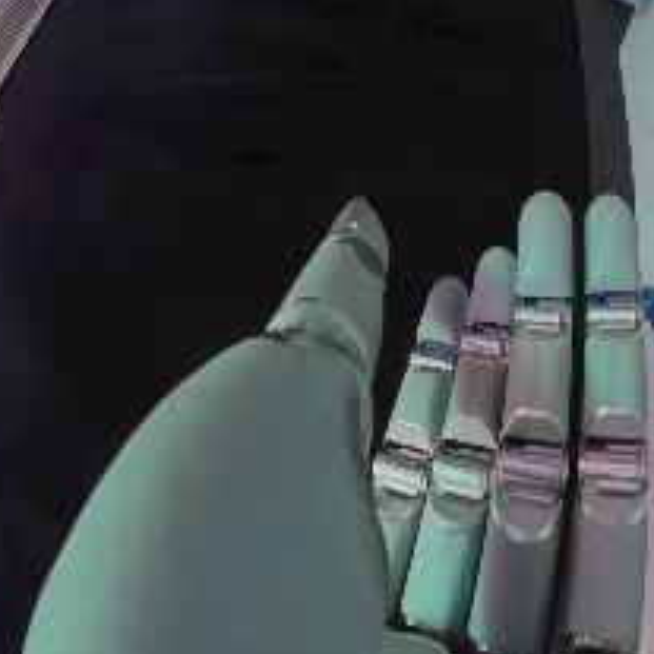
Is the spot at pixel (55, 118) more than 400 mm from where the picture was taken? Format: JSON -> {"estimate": true}
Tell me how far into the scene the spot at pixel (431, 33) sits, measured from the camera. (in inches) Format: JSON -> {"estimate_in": 28.5}
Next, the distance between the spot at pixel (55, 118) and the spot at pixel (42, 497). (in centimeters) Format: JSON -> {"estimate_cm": 68.4}
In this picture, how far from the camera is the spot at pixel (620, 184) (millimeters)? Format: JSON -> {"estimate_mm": 285}
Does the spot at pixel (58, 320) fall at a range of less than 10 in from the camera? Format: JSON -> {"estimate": false}
